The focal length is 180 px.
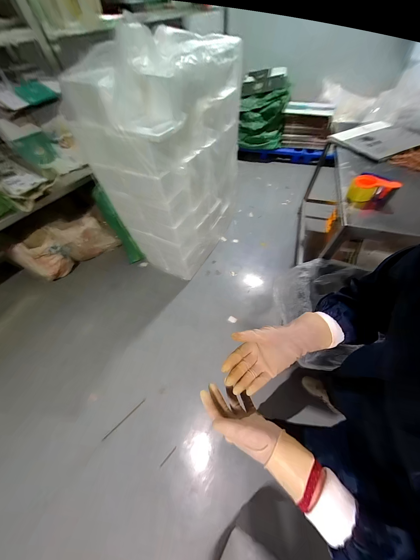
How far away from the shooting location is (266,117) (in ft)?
5.840

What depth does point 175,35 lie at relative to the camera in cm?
74.3

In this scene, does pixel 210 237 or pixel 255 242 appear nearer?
pixel 210 237

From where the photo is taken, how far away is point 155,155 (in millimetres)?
723

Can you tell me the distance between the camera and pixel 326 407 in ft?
3.098

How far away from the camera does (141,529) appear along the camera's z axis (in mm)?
864

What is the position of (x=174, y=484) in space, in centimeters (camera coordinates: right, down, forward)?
(-18.4, 104.7, 91.7)

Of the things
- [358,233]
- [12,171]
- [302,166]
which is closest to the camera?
[358,233]

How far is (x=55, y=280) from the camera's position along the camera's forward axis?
1526 millimetres

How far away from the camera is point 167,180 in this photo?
0.847m

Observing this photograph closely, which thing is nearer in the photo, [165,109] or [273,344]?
[273,344]

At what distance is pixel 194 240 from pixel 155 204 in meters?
0.465

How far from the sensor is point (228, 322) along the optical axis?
4.259 feet

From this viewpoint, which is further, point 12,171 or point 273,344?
point 12,171

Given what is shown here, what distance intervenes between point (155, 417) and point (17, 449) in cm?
112.5

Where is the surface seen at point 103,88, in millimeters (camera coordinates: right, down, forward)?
(-363, -652, 608)

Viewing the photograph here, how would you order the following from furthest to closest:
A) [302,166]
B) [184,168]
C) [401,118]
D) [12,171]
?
[302,166]
[401,118]
[12,171]
[184,168]

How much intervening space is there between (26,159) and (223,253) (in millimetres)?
1441

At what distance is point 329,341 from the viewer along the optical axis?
33.0cm

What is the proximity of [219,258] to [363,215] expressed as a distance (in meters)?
1.059

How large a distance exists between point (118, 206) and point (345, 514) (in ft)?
4.379

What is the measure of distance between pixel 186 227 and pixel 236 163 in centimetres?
124.6

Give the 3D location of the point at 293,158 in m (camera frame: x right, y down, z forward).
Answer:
(0.951, -1.392, 2.041)
